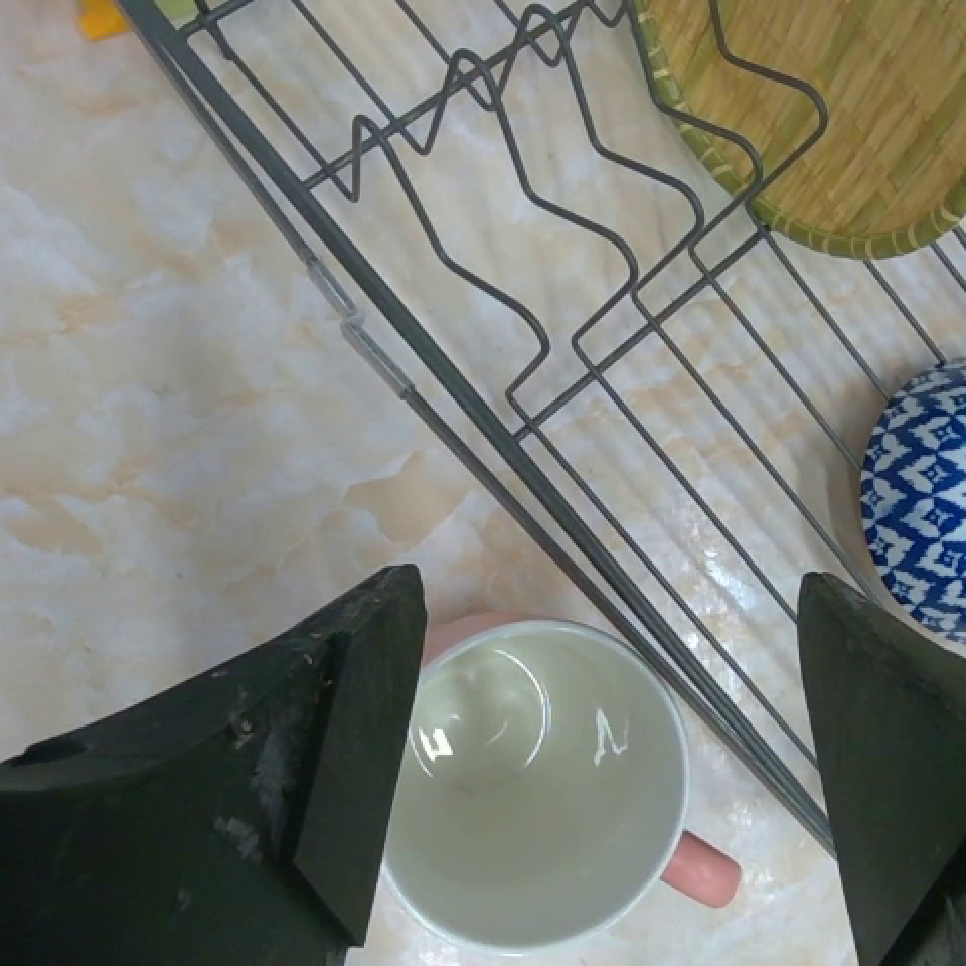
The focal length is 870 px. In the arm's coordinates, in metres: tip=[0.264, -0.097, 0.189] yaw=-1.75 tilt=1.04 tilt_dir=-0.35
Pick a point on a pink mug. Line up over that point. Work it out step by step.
Pink mug: pixel (538, 834)
Where the gripper would land: (471, 602)
Gap right in the image ≈ 0.014 m
Gap up in the image ≈ -0.068 m
Image right, in the arm's axes = (cos(yaw), sin(yaw)) = (cos(-1.75), sin(-1.75)) = (-0.178, -0.984)
Image up, in the arm's axes = (-sin(yaw), cos(yaw)) = (0.984, -0.178)
Move = gap right * image right + gap up * image up = 0.014 * (-0.178, -0.984) + (-0.068) * (0.984, -0.178) = (-0.069, -0.002) m
Target = tip + move = (0.264, -0.097) + (-0.069, -0.002) = (0.195, -0.099) m
Distance to move = sqrt((-0.069)^2 + (-0.002)^2) = 0.069 m
Lined up already (within 0.02 m)? 0.069 >= 0.02, so no
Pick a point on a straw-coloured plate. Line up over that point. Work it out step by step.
Straw-coloured plate: pixel (918, 65)
Where the gripper would land: (471, 602)
Gap right in the image ≈ 0.101 m
Gap up in the image ≈ 0.144 m
Image right, in the arm's axes = (cos(yaw), sin(yaw)) = (cos(-1.75), sin(-1.75)) = (-0.178, -0.984)
Image up, in the arm's axes = (-sin(yaw), cos(yaw)) = (0.984, -0.178)
Move = gap right * image right + gap up * image up = 0.101 * (-0.178, -0.984) + 0.144 * (0.984, -0.178) = (0.124, -0.125) m
Target = tip + move = (0.264, -0.097) + (0.124, -0.125) = (0.388, -0.222) m
Distance to move = sqrt(0.124^2 + (-0.125)^2) = 0.176 m
Lined up already (within 0.02 m)? 0.176 >= 0.02, so no
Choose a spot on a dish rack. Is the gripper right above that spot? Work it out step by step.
Dish rack: pixel (729, 310)
Where the gripper would land: (471, 602)
Gap right in the image ≈ 0.101 m
Gap up in the image ≈ 0.118 m
Image right, in the arm's axes = (cos(yaw), sin(yaw)) = (cos(-1.75), sin(-1.75)) = (-0.178, -0.984)
Image up, in the arm's axes = (-sin(yaw), cos(yaw)) = (0.984, -0.178)
Move = gap right * image right + gap up * image up = 0.101 * (-0.178, -0.984) + 0.118 * (0.984, -0.178) = (0.098, -0.120) m
Target = tip + move = (0.264, -0.097) + (0.098, -0.120) = (0.362, -0.217) m
Distance to move = sqrt(0.098^2 + (-0.120)^2) = 0.155 m
Lined up (within 0.02 m)? 0.155 >= 0.02, so no
